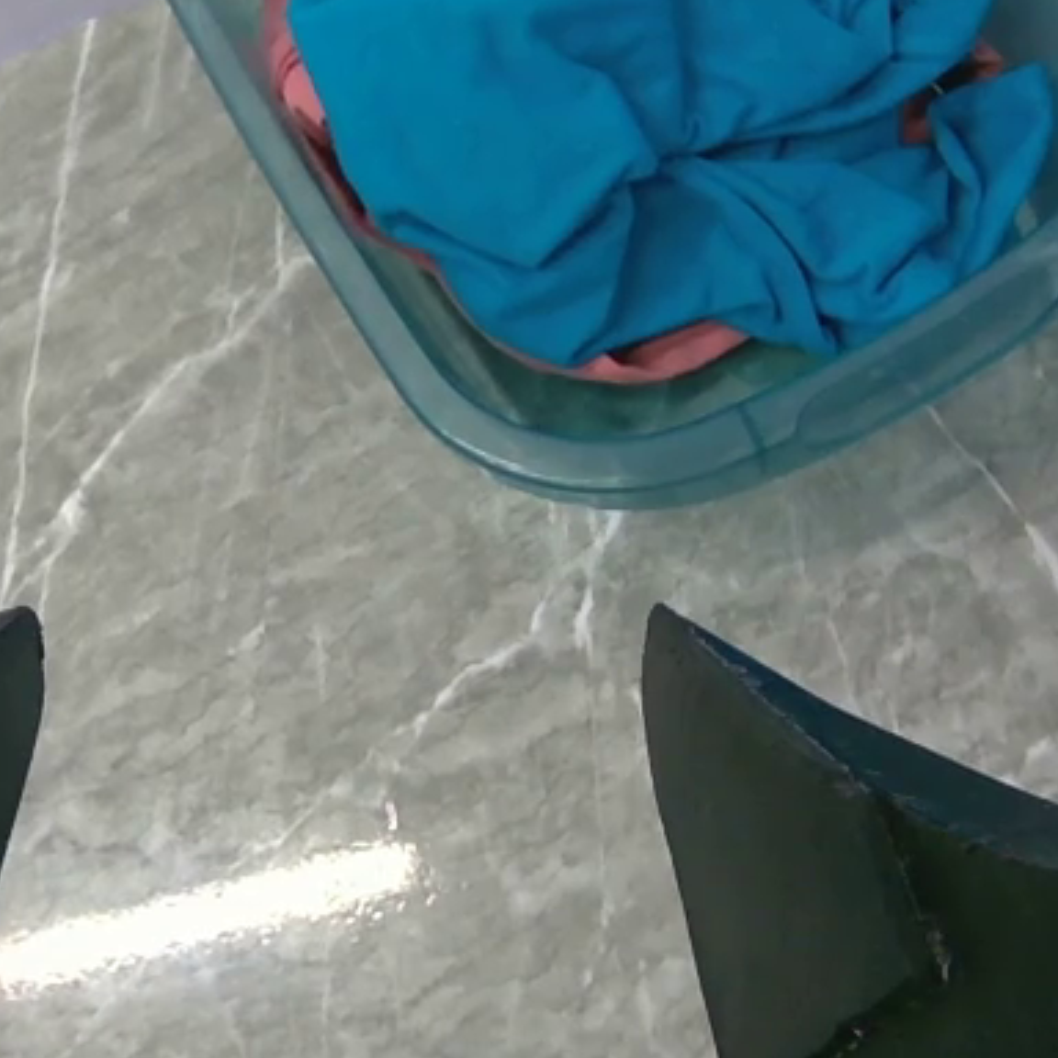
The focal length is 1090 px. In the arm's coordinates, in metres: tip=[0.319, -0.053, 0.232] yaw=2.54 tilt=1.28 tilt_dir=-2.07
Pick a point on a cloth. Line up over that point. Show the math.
Cloth: pixel (613, 78)
Going straight down, the gripper lands at: (593, 819)
Error right in the image ≈ 0.035 m
Error up in the image ≈ 0.205 m
Image right, in the arm's axes = (cos(yaw), sin(yaw)) = (cos(2.54), sin(2.54)) = (-0.824, 0.566)
Image up, in the arm's axes = (-sin(yaw), cos(yaw)) = (-0.566, -0.824)
Move = error right × image right + error up × image up = 0.035 × (-0.824, 0.566) + 0.205 × (-0.566, -0.824) = (-0.145, -0.149) m
Target = tip + move = (0.319, -0.053) + (-0.145, -0.149) = (0.174, -0.202) m
Distance to move = √((-0.145)² + (-0.149)²) = 0.208 m
Lined up before the move (within 0.02 m)? 0.208 ≥ 0.02, so no
